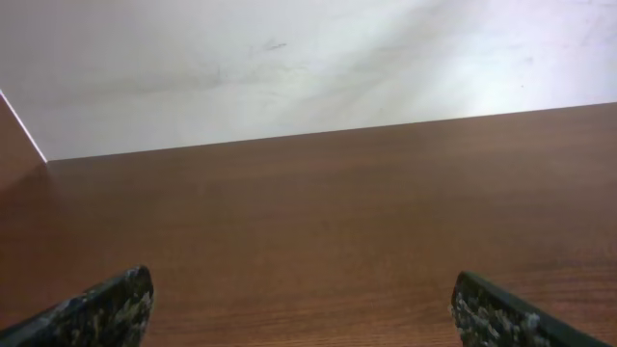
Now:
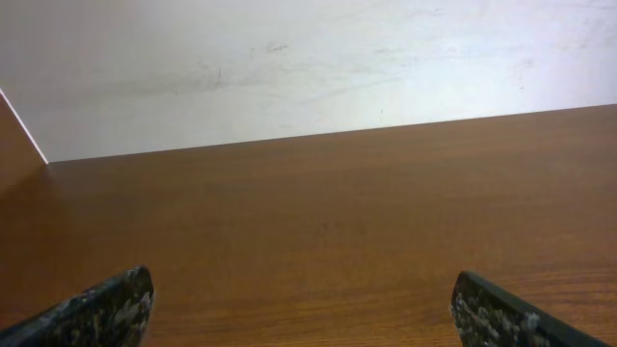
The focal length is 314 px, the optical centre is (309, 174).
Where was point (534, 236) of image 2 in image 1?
[534, 235]
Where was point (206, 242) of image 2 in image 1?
[205, 241]
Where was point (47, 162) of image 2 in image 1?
[46, 160]
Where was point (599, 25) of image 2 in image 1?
[599, 23]
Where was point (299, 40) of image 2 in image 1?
[298, 39]
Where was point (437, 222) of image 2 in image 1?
[436, 220]
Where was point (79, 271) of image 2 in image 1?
[78, 270]
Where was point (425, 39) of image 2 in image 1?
[425, 37]
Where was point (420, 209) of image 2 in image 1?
[420, 208]
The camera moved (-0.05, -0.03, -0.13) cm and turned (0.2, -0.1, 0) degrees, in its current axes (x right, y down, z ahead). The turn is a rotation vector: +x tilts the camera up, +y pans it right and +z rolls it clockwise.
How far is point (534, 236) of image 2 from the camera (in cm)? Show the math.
Match in image 1: (534, 235)
Lens distortion: small
Without the rotation = (534, 235) rotated by (-0.2, 0.1, 0) degrees = (535, 236)
Shift in x = 535 - 534 = 1 px, too small to triangulate
Depth by eye ~ 32.9 cm
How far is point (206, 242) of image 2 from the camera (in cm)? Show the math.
Match in image 1: (205, 241)
Lens distortion: small
Without the rotation = (205, 241) rotated by (-0.2, 0.1, 0) degrees = (206, 242)
Shift in x = 206 - 206 = 0 px, too small to triangulate
Depth by eye ~ 38.0 cm
